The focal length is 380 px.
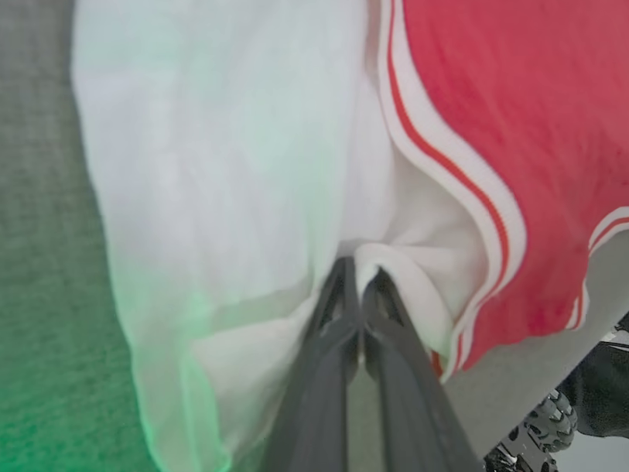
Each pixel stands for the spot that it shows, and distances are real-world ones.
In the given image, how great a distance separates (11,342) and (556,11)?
0.240 metres

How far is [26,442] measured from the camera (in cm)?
7.9

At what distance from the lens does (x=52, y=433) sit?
8.0 centimetres

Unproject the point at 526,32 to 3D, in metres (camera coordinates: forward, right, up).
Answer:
(0.153, 0.093, 0.090)

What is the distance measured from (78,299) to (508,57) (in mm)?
162

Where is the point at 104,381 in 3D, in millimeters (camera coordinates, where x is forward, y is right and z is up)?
(83, -42, -29)

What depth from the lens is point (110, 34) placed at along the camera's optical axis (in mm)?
68

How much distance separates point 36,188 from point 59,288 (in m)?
0.020

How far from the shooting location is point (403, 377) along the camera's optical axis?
0.067 metres

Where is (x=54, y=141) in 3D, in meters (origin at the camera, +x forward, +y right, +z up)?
(0.080, -0.051, 0.019)

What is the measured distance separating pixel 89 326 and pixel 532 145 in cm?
15.6

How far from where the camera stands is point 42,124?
0.259 feet

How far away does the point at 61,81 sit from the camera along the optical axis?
0.079 metres

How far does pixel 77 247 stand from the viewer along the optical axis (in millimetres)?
80

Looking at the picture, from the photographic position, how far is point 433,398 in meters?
0.062

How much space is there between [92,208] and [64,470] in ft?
0.170

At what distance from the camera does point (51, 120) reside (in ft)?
0.261

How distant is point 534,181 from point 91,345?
151 millimetres
